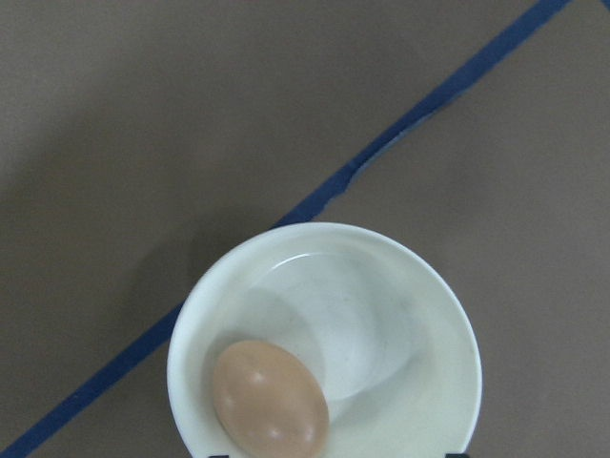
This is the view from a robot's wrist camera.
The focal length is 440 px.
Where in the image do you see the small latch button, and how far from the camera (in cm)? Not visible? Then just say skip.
skip
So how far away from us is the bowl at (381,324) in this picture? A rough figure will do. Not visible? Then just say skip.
Around 21 cm.
